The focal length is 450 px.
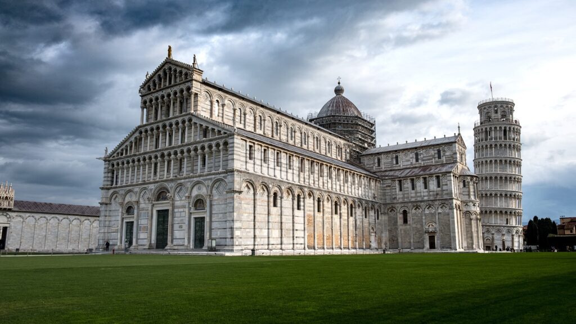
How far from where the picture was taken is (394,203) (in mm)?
69562

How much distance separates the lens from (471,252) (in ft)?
189

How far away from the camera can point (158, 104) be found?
52.7 m

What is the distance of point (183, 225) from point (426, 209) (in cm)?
3679

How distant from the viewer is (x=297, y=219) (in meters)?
50.4

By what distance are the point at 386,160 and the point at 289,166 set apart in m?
28.6

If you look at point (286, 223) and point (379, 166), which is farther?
point (379, 166)

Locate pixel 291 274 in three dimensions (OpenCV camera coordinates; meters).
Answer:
(0.13, 4.05, 16.22)

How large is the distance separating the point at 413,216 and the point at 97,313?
63.2 metres

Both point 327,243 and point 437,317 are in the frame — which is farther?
point 327,243

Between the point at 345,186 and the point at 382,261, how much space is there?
3436 centimetres

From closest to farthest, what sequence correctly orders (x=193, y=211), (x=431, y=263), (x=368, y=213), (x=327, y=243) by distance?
(x=431, y=263) → (x=193, y=211) → (x=327, y=243) → (x=368, y=213)

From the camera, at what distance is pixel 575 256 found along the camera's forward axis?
33719 millimetres

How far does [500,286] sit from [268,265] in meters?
12.6

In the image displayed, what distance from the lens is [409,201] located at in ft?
222

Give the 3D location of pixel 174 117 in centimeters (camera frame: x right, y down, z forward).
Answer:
(-1252, -492, 4969)

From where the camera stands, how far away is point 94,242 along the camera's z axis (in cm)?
7981

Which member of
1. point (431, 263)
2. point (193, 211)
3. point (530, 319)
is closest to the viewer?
point (530, 319)

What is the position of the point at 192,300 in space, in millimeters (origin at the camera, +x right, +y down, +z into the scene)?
(-2059, 2976, 9703)

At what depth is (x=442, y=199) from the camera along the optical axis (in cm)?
6462

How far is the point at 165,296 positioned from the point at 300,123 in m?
55.0

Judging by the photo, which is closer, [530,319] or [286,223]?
[530,319]

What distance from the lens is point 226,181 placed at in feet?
142
